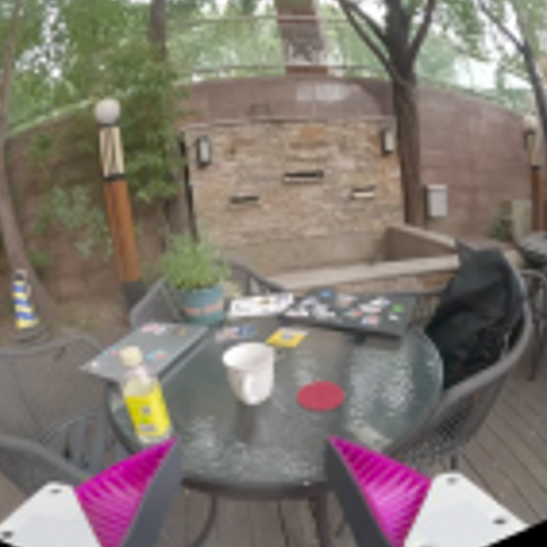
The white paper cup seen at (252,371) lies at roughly 0.57 metres from the camera.
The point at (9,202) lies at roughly 2.59 metres from the camera.
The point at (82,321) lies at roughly 3.18 metres from the camera.
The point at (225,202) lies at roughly 3.73 metres from the camera.
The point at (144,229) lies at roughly 3.60 metres from the camera.
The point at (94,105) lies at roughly 2.82 metres from the camera.
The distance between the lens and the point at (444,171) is 4.02 metres.
